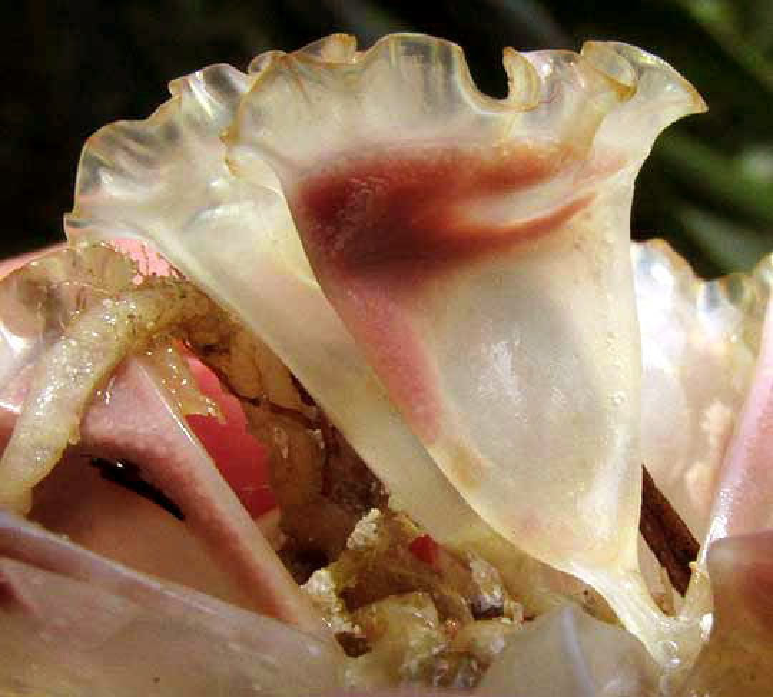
Prompt: Let me know the length of the white translucent membrane located at [503, 305]. Reply in plain English.
Response: 29 millimeters, roughly.

Prompt: Find the depth of the white translucent membrane located at [503, 305]. Reply in plain English.
Response: 79 millimeters.

Prompt: How far would I have to move to get from the white translucent membrane located at [503, 305] to the brown organic debris located at [666, 534] in a straight line? Reply in plain English.
Response: Looks like 15 millimeters.

Prompt: I'm about to grab the white translucent membrane located at [503, 305]. How wide is it? Reply in plain English.
Response: Somewhere near 18 millimeters.

Prompt: What is the distance between the camera and the brown organic debris located at [666, 534]? Reply in plain English.
Response: The depth is 86 millimeters.

